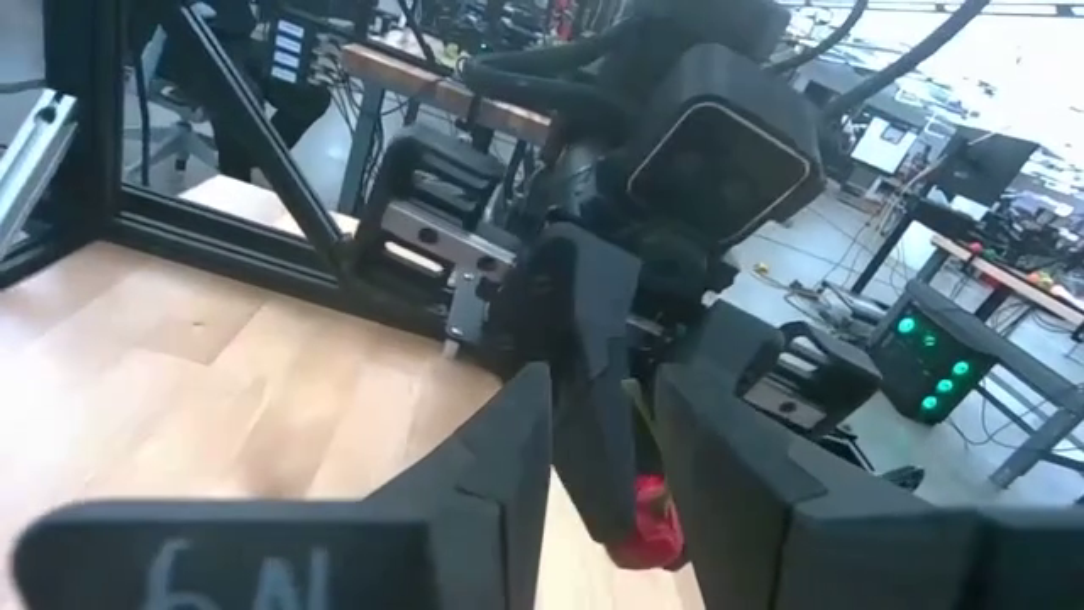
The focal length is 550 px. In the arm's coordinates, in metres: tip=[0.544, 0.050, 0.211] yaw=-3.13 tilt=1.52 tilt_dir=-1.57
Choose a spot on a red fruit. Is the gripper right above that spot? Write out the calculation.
Red fruit: pixel (646, 519)
Where the gripper would land: below the image
Gap right in the image ≈ 0.027 m
Gap up in the image ≈ 0.007 m
Image right, in the arm's axes = (cos(yaw), sin(yaw)) = (cos(-3.13), sin(-3.13)) = (-1.000, -0.012)
Image up, in the arm's axes = (-sin(yaw), cos(yaw)) = (0.012, -1.000)
Move = gap right × image right + gap up × image up = 0.027 × (-1.000, -0.012) + 0.007 × (0.012, -1.000) = (-0.027, -0.007) m
Target = tip + move = (0.544, 0.050) + (-0.027, -0.007) = (0.517, 0.043) m
Distance to move = √((-0.027)² + (-0.007)²) = 0.028 m
Lined up (within 0.02 m)? 0.028 ≥ 0.02, so no
